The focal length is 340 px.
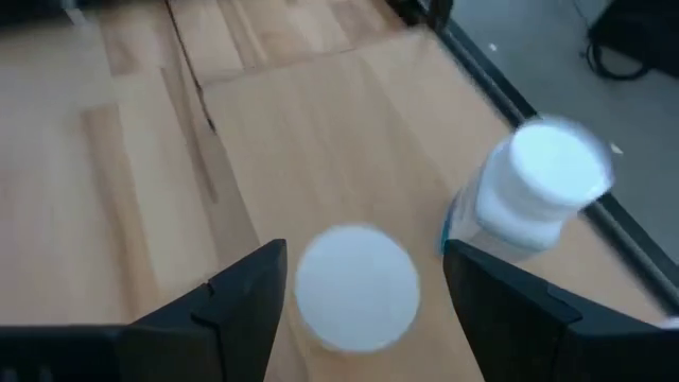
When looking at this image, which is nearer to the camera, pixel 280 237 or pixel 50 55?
pixel 280 237

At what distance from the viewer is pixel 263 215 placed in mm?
208

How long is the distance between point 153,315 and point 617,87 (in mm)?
2075

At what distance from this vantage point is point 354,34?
36.1 cm

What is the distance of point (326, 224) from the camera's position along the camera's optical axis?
208mm

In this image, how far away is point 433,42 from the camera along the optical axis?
0.30m

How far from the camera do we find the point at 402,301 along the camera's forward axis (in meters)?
0.12

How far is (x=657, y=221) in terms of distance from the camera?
1247 millimetres

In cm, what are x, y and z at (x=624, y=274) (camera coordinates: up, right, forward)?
(-5.0, 17.4, 20.6)

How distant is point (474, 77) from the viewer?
31.3 cm

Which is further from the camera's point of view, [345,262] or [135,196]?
[135,196]

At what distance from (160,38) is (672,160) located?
1.86 meters

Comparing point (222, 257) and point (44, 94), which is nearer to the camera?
point (222, 257)

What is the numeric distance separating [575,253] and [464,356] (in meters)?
0.10

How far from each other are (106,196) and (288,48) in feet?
0.70

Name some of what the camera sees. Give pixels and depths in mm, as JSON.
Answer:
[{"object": "white bottle", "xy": [541, 181], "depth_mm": 132}]

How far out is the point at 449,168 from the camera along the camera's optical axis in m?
0.23

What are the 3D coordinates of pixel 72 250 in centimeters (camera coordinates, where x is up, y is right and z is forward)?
(-4.0, -18.0, 23.2)
